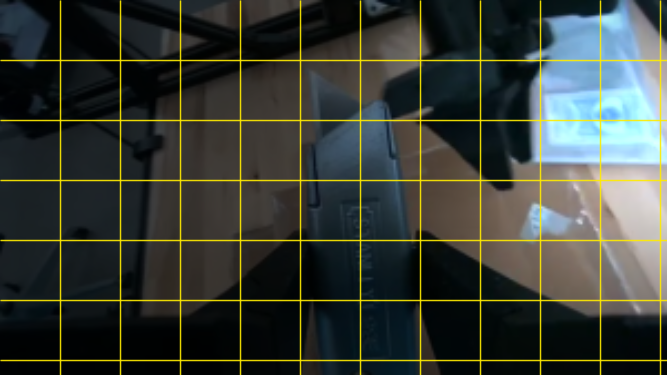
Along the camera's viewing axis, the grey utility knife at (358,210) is 4 in out.
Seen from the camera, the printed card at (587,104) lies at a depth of 16 in.
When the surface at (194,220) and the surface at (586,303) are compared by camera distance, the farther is the surface at (194,220).
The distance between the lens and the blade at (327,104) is 4 in.
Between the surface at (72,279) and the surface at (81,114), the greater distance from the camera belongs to the surface at (72,279).
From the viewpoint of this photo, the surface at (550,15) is 8 in away.
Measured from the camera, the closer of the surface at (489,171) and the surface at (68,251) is the surface at (489,171).
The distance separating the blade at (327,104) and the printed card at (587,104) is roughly 17 in.
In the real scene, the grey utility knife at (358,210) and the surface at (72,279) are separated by 71 in, point to point.
